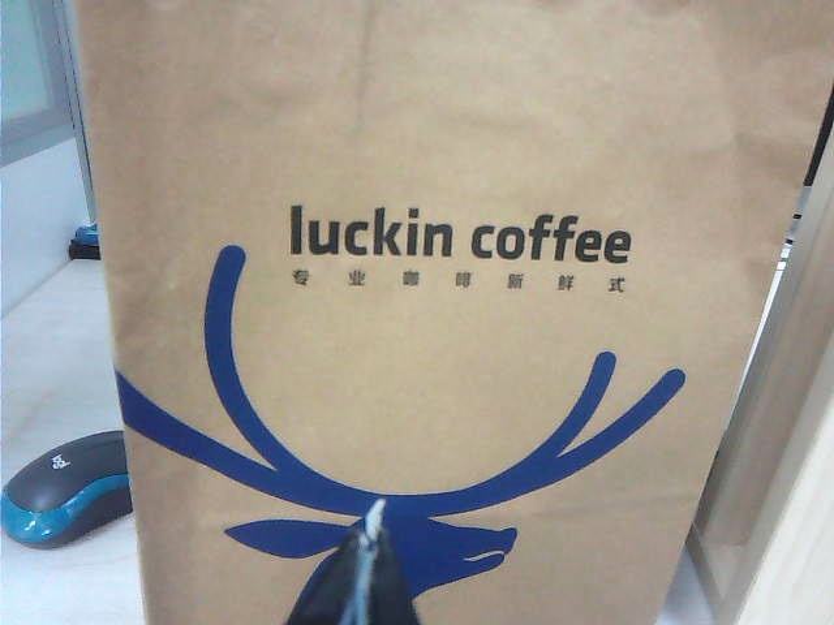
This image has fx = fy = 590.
How far forward until the jaws are level with the mouse?
1: 0.630 m 2: 0.170 m 3: 0.328 m 4: 1.213 m
2
How much left-right adjustment before the fingers are lined up with the mouse?
1: 0.190 m to the right 2: 0.190 m to the left
2
